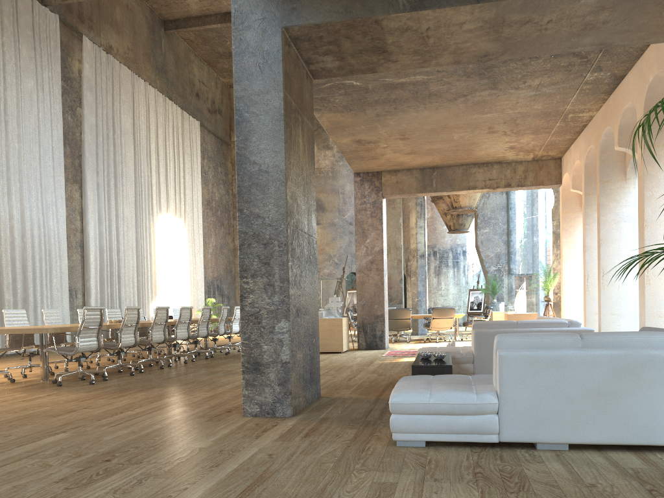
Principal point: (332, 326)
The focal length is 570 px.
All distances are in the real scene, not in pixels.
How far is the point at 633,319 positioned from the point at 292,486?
300 inches

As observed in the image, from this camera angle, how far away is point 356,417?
4767 millimetres

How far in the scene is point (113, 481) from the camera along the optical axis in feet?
10.2

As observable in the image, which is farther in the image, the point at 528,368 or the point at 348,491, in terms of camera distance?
the point at 528,368

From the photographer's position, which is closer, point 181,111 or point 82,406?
point 82,406

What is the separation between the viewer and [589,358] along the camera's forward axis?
3.47 metres

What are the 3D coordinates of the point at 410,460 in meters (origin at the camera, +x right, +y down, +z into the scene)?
(0.46, 0.80, 3.37)

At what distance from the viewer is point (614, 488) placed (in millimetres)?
2779

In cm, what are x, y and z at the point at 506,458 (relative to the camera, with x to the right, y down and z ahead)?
(104, 78, 338)

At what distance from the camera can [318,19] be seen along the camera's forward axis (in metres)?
4.68

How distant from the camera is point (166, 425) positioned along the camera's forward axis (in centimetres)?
463

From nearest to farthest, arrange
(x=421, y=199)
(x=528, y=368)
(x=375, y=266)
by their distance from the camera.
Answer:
(x=528, y=368) < (x=375, y=266) < (x=421, y=199)

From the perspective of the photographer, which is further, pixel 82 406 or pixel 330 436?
pixel 82 406

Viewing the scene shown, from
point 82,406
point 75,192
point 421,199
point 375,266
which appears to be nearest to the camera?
point 82,406

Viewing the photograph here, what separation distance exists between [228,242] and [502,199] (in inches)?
526

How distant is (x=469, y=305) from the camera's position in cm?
2125

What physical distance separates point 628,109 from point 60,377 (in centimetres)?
820

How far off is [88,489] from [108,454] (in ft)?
2.53

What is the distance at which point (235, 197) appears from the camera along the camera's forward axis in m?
27.3

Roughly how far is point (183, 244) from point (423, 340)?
10758 mm

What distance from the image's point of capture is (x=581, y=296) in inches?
457

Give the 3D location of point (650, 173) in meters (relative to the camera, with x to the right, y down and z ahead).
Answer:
(3.81, -1.83, 6.82)

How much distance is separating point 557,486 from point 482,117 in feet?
24.2
